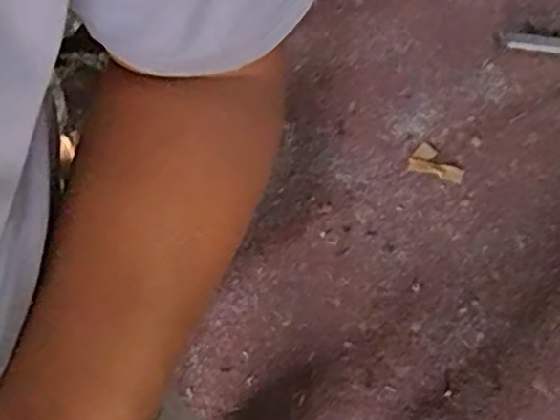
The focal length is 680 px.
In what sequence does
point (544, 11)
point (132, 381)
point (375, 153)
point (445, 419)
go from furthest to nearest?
point (544, 11)
point (375, 153)
point (445, 419)
point (132, 381)

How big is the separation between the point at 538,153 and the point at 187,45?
1.555 metres

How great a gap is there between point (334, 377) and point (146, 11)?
1.179m

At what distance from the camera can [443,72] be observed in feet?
6.140

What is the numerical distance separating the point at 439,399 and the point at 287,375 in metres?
0.304

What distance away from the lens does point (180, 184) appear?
12.89 inches

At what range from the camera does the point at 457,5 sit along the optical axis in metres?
1.897

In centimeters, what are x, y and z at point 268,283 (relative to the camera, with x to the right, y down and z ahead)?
(-2.3, 15.8, 148.0)

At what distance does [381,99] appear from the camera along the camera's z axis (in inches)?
67.61

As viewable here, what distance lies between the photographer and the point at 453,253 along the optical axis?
1498 millimetres

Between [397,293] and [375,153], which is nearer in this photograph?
[397,293]

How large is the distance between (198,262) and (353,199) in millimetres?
1276

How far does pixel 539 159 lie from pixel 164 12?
1565 millimetres

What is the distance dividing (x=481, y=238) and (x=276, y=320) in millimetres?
501

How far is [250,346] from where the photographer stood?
1.392 meters

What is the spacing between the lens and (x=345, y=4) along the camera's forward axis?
1923 millimetres

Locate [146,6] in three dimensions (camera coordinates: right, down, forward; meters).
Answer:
(-0.050, -0.078, 0.266)

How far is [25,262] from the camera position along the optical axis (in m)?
0.315

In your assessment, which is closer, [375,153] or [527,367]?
[527,367]

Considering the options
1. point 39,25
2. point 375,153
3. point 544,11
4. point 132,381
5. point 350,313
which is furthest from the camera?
point 544,11

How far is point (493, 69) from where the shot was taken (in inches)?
67.94

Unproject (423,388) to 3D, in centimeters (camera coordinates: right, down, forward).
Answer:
(28.9, 35.5, 134.2)

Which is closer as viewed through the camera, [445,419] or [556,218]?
[445,419]
